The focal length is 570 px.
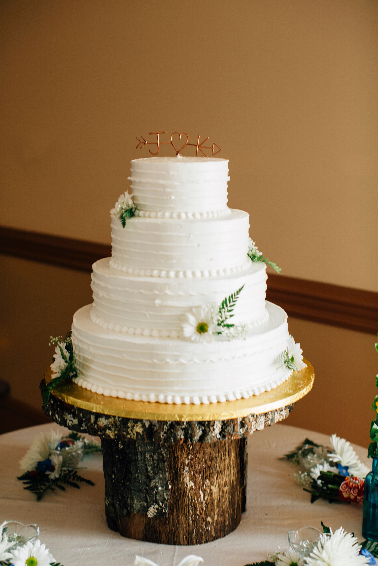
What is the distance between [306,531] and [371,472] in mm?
346

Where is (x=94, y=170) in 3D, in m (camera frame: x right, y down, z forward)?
(-0.68, -0.81, 4.07)

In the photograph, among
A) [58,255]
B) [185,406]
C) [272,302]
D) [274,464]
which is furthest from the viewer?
[58,255]

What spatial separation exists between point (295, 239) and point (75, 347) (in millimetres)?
1533

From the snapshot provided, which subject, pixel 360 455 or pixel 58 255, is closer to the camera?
pixel 360 455

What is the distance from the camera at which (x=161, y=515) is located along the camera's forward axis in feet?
6.73

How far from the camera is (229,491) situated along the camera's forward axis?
216 cm

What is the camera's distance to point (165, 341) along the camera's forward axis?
1871mm

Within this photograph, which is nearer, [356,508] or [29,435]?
[356,508]

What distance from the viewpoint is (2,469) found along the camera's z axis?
8.59 ft

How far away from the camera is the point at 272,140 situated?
3.16 m

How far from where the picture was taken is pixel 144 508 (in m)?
2.06

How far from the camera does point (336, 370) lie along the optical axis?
316 centimetres

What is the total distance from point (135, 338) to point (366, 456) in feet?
4.77

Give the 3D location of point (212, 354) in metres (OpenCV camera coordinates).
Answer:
(0.08, 0.24, 1.87)

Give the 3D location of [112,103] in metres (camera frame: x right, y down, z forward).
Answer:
(-0.53, -1.24, 3.91)

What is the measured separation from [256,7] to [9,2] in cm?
230

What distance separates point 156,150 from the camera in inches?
141

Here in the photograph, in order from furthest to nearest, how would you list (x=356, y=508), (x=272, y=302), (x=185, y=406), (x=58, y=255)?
(x=58, y=255) → (x=272, y=302) → (x=356, y=508) → (x=185, y=406)

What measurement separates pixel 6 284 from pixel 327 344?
9.85 ft

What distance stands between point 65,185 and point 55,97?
0.66 metres

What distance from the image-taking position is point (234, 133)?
3.31 meters
